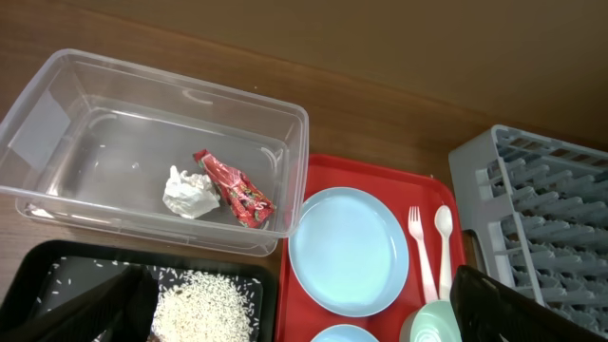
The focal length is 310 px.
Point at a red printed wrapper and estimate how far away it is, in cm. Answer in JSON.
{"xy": [252, 207], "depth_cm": 43.6}
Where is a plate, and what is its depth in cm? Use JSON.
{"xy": [349, 256], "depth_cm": 45.5}
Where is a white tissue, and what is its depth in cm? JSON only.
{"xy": [191, 198], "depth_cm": 37.6}
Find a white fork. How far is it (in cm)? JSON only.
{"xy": [414, 223], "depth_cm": 50.6}
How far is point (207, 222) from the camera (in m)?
0.324
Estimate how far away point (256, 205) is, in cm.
43.9
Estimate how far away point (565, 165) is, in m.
0.613
